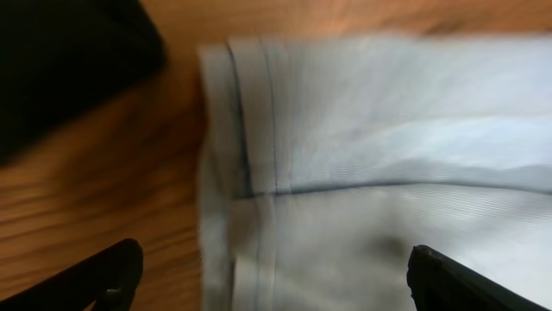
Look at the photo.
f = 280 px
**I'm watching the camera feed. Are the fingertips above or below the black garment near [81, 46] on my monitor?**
Below.

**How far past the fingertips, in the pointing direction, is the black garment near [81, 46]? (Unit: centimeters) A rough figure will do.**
4 centimeters.

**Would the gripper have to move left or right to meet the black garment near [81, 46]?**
Left.

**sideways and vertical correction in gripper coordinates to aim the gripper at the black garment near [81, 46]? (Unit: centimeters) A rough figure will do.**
Left 7 centimeters, then up 6 centimeters.

